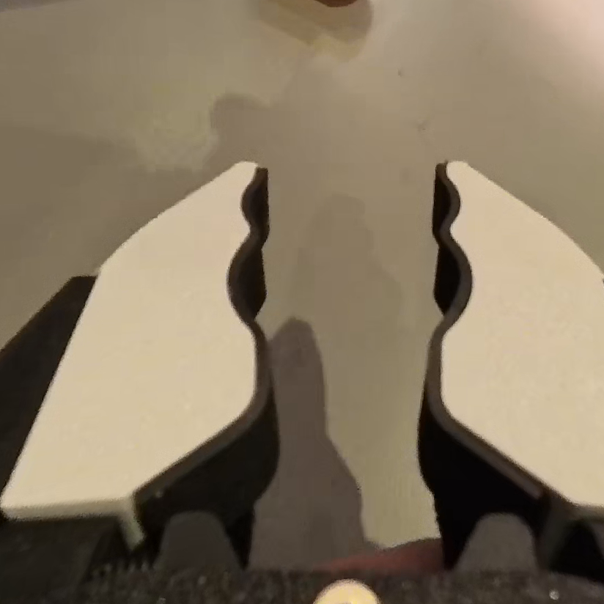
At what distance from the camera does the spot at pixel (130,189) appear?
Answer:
Roughly 9.1 inches
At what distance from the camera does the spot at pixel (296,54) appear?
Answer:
Roughly 10.3 inches
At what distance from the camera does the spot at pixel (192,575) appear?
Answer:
Roughly 2.3 inches
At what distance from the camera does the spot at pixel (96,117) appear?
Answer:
Roughly 9.6 inches
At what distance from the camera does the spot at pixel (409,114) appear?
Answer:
Roughly 9.7 inches
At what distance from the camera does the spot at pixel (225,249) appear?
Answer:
Roughly 3.9 inches
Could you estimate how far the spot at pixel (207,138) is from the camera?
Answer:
Roughly 9.5 inches
